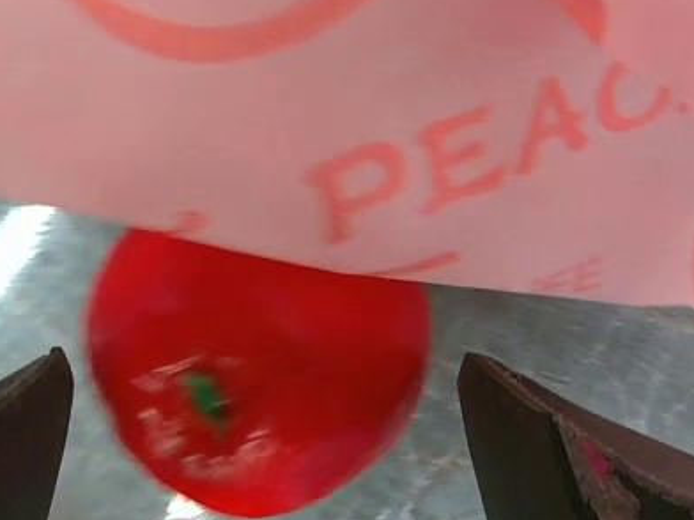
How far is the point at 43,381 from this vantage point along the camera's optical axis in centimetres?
12.6

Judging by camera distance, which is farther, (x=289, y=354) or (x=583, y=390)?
(x=583, y=390)

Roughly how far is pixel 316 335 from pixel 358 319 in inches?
0.41

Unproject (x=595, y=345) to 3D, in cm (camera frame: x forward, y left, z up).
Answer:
(19.9, -6.8, -2.4)

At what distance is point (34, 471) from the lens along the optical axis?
120 millimetres

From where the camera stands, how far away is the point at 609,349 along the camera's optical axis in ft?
0.65

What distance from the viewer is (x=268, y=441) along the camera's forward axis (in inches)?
5.48

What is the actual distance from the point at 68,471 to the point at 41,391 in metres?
0.10

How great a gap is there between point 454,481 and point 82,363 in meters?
0.12

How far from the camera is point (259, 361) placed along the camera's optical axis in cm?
13.8

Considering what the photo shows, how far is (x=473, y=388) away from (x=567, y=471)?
4.5 centimetres

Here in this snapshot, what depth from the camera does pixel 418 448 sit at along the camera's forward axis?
8.05 inches

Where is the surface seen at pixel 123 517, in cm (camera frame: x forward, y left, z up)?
(20.9, 7.0, -8.1)

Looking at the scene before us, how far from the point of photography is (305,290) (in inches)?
5.58

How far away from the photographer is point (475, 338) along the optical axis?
0.20 m

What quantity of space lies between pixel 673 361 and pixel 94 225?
16.6 cm

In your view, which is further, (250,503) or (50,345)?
(50,345)

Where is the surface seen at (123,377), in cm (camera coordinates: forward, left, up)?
(14.0, 4.7, -2.5)

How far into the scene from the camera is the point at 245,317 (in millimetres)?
138

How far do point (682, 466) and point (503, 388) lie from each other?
0.122 feet

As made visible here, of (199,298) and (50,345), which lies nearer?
(199,298)
